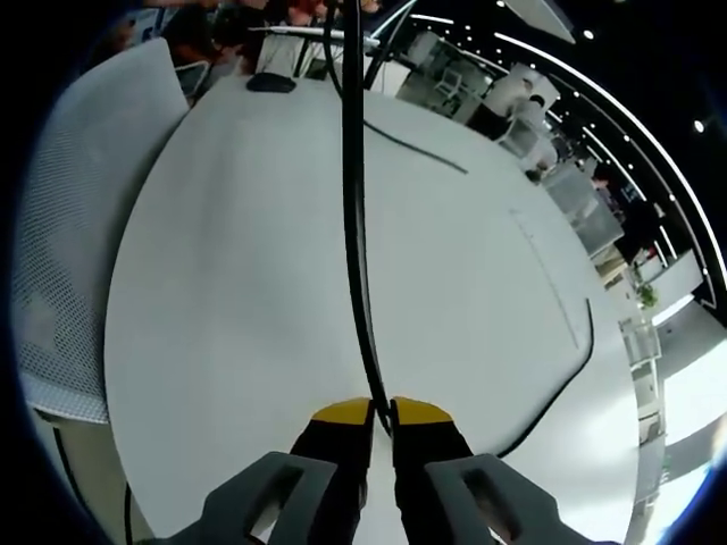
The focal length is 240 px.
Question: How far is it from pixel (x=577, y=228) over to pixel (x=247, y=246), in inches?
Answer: 107.1 inches

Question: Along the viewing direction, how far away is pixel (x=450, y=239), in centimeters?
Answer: 26.7 centimeters

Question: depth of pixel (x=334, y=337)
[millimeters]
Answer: 158 millimeters

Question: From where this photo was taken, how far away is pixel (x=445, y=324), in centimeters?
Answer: 20.2 centimeters

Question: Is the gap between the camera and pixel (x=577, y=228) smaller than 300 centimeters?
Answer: yes

